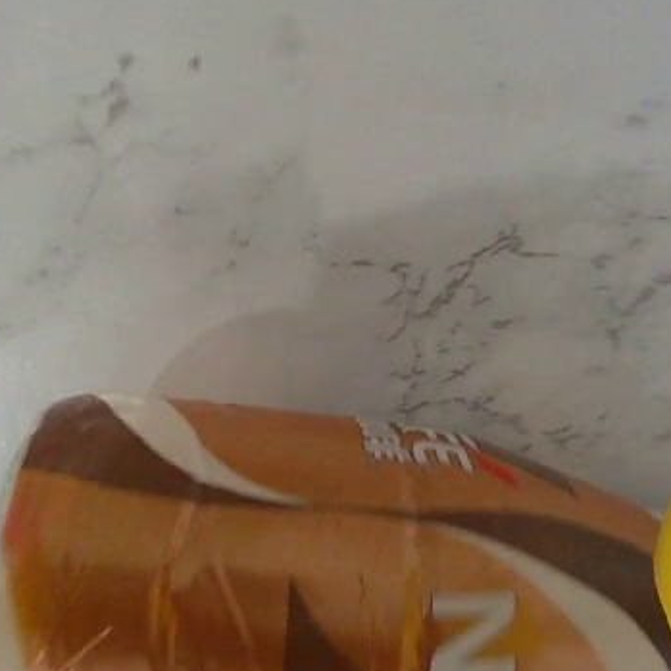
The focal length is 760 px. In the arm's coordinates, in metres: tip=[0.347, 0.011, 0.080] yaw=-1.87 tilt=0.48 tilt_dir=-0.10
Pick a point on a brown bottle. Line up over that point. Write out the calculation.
Brown bottle: pixel (320, 583)
Where the gripper would land: (293, 511)
Gap right in the picture ≈ 0.004 m
Gap up in the picture ≈ -0.007 m
Picture right, in the arm's axes = (cos(yaw), sin(yaw)) = (cos(-1.87), sin(-1.87)) = (-0.295, -0.956)
Picture up, in the arm's axes = (-sin(yaw), cos(yaw)) = (0.956, -0.295)
Move = gap right × picture right + gap up × picture up = 0.004 × (-0.295, -0.956) + (-0.007) × (0.956, -0.295) = (-0.008, -0.002) m
Goal = tip + move = (0.347, 0.011) + (-0.008, -0.002) = (0.339, 0.009) m
Distance to move = √((-0.008)² + (-0.002)²) = 0.008 m
Lined up before moving (within 0.02 m)? 0.008 < 0.02, so yes
